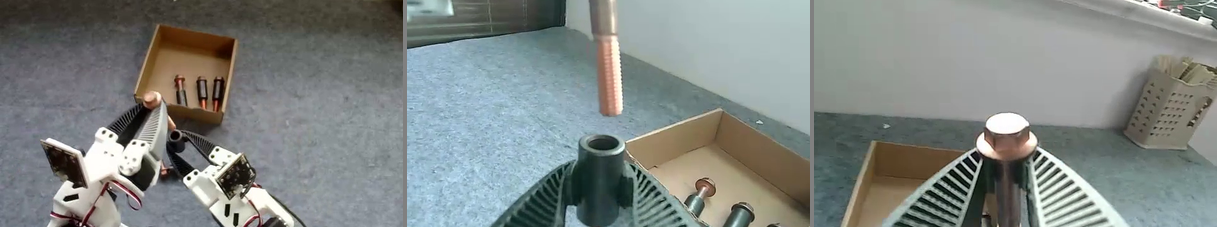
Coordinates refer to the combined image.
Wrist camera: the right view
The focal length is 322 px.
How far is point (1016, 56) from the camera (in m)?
0.535
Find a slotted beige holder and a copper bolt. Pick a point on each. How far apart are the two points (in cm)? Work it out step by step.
Slotted beige holder: pixel (1171, 106), depth ≈ 60.8 cm
Copper bolt: pixel (1007, 175), depth ≈ 11.8 cm
Gap in the image plane ≈ 30.8 cm
Depth gap = 60.8 − 11.8 = 49.0 cm
Total distance = √(gap in the image plane² + depth gap²) = √(30.8² + 49.0²) = 57.9 cm
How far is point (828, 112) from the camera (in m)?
0.477
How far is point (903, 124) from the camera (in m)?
0.502
